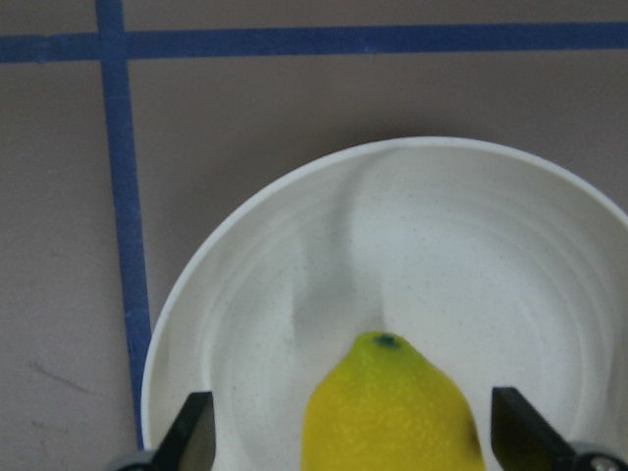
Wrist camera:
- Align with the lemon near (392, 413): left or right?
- It's right for the lemon near (392, 413).
